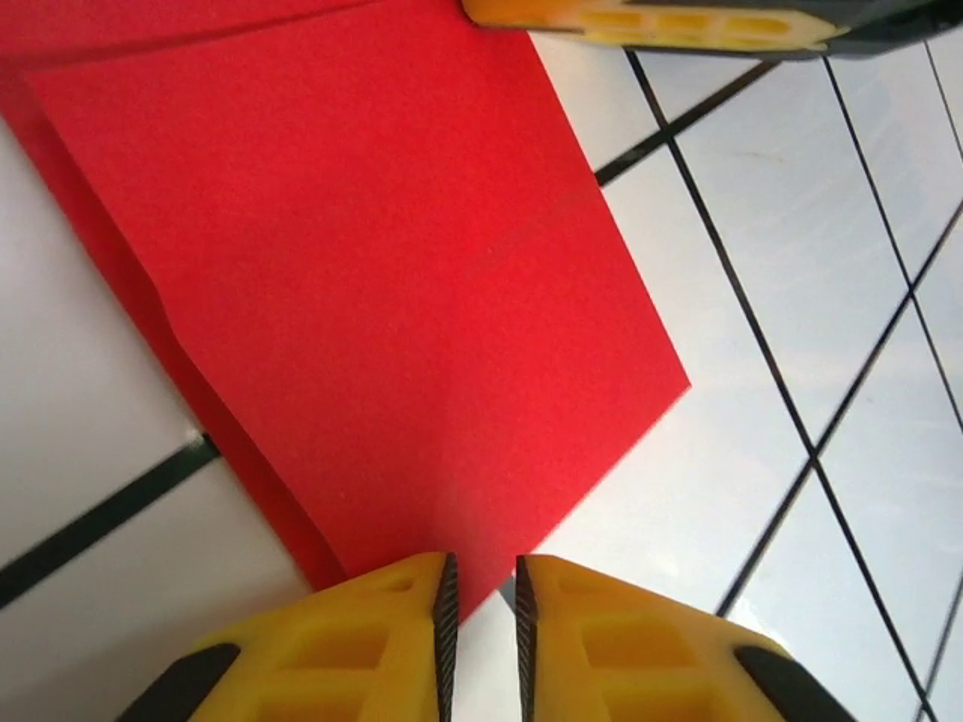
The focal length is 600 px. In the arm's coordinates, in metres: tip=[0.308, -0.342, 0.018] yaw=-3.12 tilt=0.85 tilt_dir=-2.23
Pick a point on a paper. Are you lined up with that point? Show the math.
Paper: pixel (376, 271)
Spot straight below the gripper: (459, 573)
Offset right in the image: about -0.018 m
Offset up in the image: about 0.049 m
Image right, in the arm's axes = (cos(yaw), sin(yaw)) = (cos(-3.12), sin(-3.12)) = (-1.000, -0.022)
Image up, in the arm's axes = (-sin(yaw), cos(yaw)) = (0.022, -1.000)
Move = offset right * image right + offset up * image up = -0.018 * (-1.000, -0.022) + 0.049 * (0.022, -1.000) = (0.019, -0.049) m
Goal = tip + move = (0.308, -0.342) + (0.019, -0.049) = (0.327, -0.391) m
Distance to move = sqrt(0.019^2 + (-0.049)^2) = 0.053 m
Lined up (within 0.02 m)? 0.053 >= 0.02, so no
